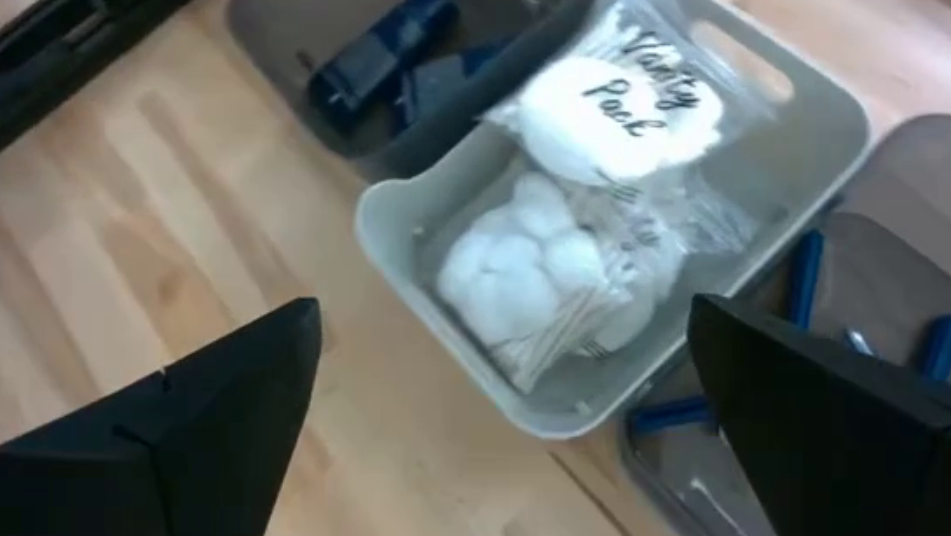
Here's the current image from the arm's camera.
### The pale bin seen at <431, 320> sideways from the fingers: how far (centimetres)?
2.4 centimetres to the left

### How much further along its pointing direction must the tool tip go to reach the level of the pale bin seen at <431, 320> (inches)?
approximately 4.5 inches

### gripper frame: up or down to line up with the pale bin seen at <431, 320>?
down

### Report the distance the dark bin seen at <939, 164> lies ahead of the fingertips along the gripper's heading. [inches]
approximately 5.5 inches

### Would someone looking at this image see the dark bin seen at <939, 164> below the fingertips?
no

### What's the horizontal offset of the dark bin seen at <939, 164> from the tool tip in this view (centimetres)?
19.2 centimetres to the right

